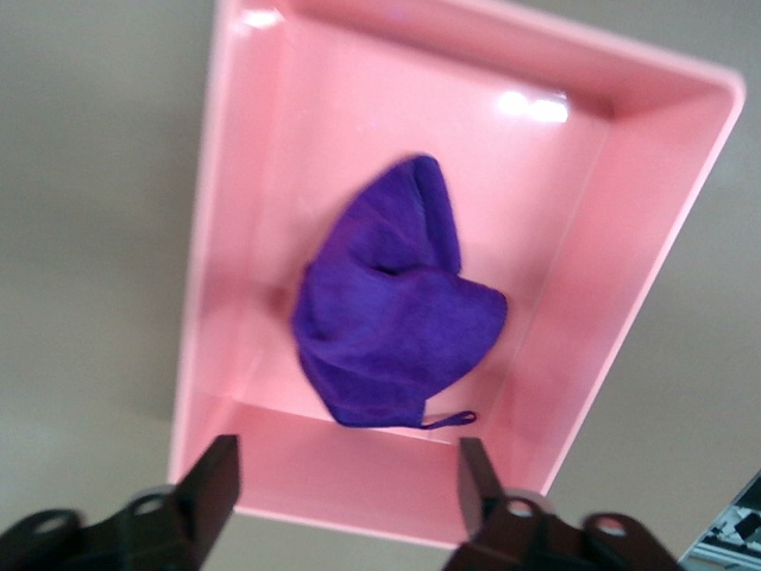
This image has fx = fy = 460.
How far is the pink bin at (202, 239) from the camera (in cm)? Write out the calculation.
Real span ≈ 24.6 cm
Opposite edges: (194, 225), (641, 305)
Span in the image = √((641 − 194)² + (305 − 225)²) = 454 px
Distance from the camera = focal length × real span / span in the image = 460 × 24.6 / 454 = 24.9 cm
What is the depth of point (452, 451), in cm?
40.4
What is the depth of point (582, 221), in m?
0.33
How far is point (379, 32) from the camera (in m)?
0.28
